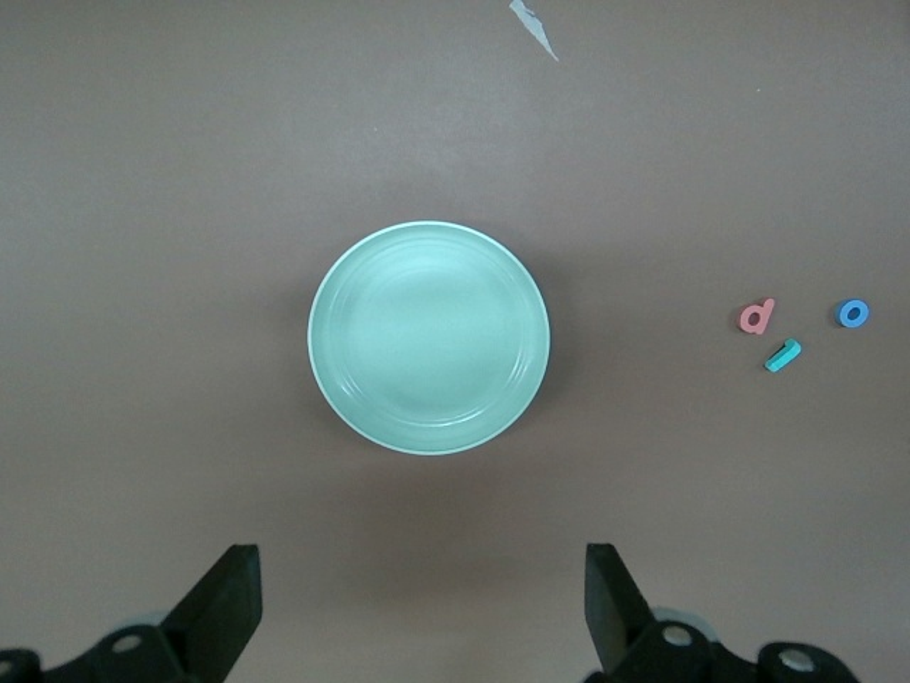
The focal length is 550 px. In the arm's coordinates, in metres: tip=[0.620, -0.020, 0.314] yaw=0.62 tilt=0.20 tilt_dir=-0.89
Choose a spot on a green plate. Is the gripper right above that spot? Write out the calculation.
Green plate: at (428, 337)
Where the gripper would land: (442, 314)
Error right in the picture ≈ -0.012 m
Error up in the picture ≈ -0.020 m
Picture right, in the arm's axes = (cos(yaw), sin(yaw)) = (cos(0.62), sin(0.62)) = (0.814, 0.581)
Picture up, in the arm's axes = (-sin(yaw), cos(yaw)) = (-0.581, 0.814)
Move = error right × picture right + error up × picture up = -0.012 × (0.814, 0.581) + (-0.020) × (-0.581, 0.814) = (0.002, -0.023) m
Target = tip + move = (0.620, -0.020) + (0.002, -0.023) = (0.622, -0.043) m
Distance to move = √(0.002² + (-0.023)²) = 0.023 m
Lined up (within 0.02 m)? 0.023 ≥ 0.02, so no
